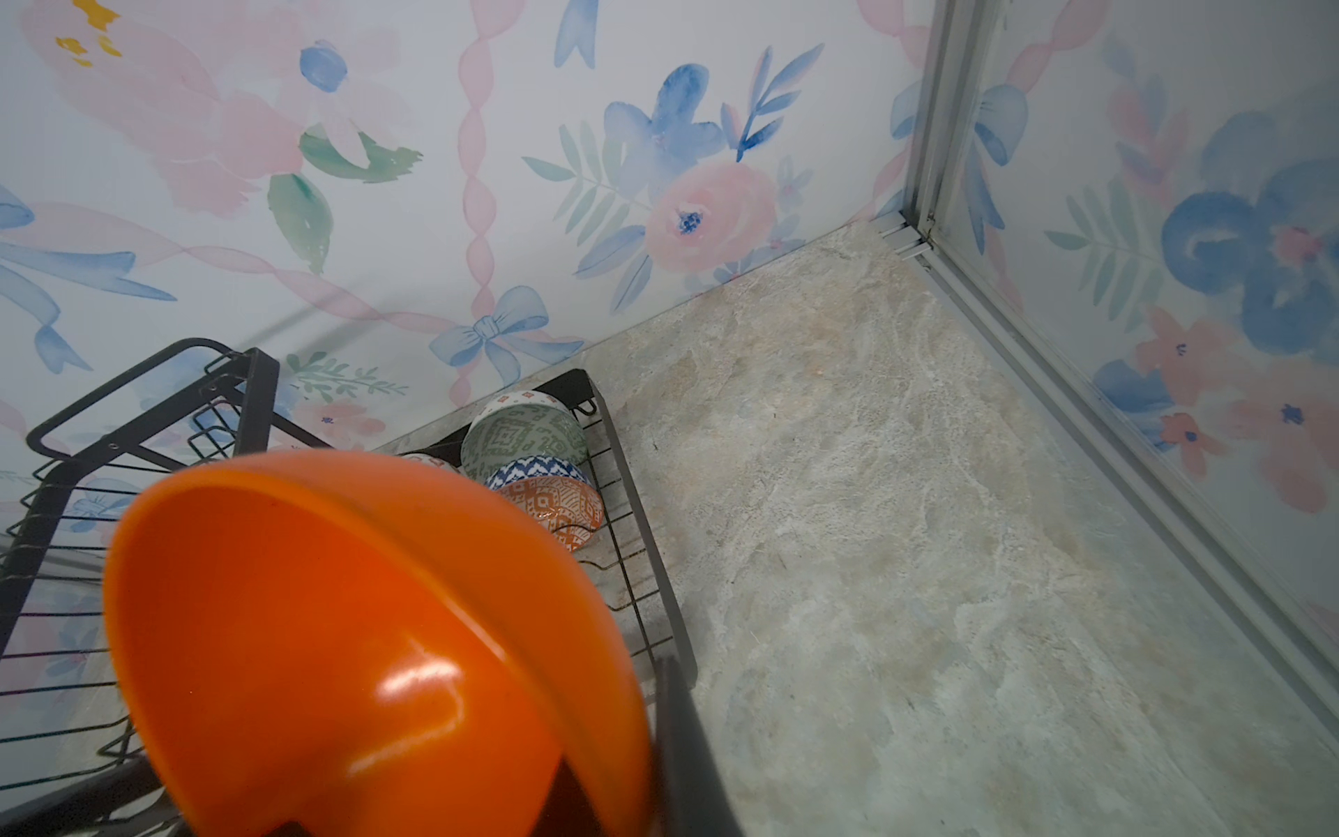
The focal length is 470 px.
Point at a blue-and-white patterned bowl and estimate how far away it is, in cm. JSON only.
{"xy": [532, 466], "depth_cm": 38.5}
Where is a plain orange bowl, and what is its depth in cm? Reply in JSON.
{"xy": [369, 655], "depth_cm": 12.3}
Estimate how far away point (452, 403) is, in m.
0.621
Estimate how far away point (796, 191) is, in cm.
50.4
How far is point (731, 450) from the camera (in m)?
0.457
